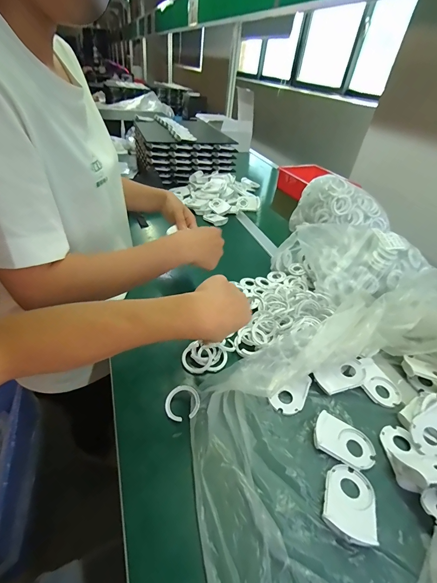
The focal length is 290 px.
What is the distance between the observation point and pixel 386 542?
331mm

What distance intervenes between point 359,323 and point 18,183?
0.543m

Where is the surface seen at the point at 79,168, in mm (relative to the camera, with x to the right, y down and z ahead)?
(-212, -186, 434)

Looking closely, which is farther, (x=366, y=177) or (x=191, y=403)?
(x=366, y=177)

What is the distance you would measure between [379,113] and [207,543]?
1.877 metres

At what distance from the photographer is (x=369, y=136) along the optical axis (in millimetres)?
1591

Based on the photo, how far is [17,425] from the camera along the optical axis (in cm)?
95.9

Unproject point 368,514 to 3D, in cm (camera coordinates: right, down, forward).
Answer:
(17.9, 26.6, 34.7)

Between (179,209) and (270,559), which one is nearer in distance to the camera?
(270,559)

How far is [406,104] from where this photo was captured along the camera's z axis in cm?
145.0

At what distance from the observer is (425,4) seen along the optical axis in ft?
3.977

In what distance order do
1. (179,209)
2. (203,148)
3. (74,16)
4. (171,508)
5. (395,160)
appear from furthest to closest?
(395,160), (203,148), (179,209), (74,16), (171,508)

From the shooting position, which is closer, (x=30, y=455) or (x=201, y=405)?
(x=201, y=405)

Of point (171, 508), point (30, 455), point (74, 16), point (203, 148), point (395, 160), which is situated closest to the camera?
point (171, 508)

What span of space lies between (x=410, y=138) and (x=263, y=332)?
158.6 cm

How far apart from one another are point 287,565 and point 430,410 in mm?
294

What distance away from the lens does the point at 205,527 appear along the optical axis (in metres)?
0.314

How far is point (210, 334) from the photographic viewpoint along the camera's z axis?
0.321m

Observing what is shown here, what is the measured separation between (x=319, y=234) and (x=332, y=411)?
1.289ft

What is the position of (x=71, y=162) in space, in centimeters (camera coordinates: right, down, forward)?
(-21.8, -19.0, 42.3)

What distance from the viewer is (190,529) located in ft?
1.021

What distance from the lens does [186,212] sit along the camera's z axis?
67.4 cm

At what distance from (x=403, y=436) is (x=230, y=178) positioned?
1.028m
